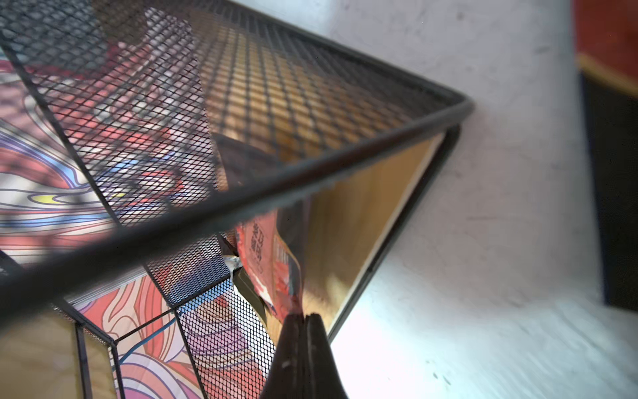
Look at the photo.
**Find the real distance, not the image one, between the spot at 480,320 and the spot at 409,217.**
Roughly 3.7 cm

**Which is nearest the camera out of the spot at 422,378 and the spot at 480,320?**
The spot at 480,320

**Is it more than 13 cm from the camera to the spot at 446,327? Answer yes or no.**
No

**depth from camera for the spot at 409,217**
Roughly 8.0 cm

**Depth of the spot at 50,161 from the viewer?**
Roughly 37.2 cm

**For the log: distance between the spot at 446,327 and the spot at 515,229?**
Roughly 4.6 cm

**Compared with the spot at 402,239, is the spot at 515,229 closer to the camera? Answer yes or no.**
Yes

